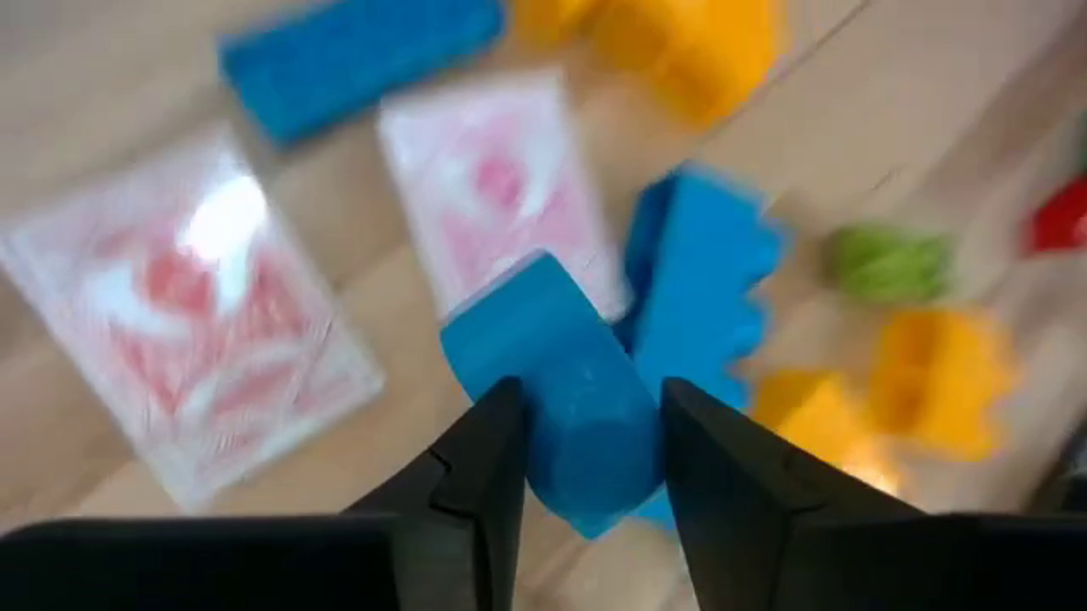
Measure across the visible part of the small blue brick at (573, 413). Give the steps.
Actual span ≈ 5.0 cm
Opposite edges: (491, 292), (637, 505)
Apparent span = √((637 - 491)² + (505 - 292)²) = 258 px
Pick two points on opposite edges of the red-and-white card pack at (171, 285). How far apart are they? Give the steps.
Actual span ≈ 9.3 cm
Opposite edges: (105, 182), (279, 453)
Apparent span = √((279 - 105)² + (453 - 182)²) = 322 px
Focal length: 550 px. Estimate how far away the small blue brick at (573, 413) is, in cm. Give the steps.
Depth = focal length × actual span / apparent span = 550 × 5.0 / 258 = 10.7 cm
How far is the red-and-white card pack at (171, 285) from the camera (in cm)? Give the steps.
Depth = focal length × actual span / apparent span = 550 × 9.3 / 322 = 15.9 cm
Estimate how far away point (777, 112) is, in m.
0.260
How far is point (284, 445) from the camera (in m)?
0.168
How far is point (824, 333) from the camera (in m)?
0.264
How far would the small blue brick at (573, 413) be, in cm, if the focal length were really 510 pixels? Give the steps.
Depth = focal length × actual span / apparent span = 510 × 5.0 / 258 = 9.9 cm
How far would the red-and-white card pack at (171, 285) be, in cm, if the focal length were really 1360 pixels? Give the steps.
Depth = focal length × actual span / apparent span = 1360 × 9.3 / 322 = 39.3 cm
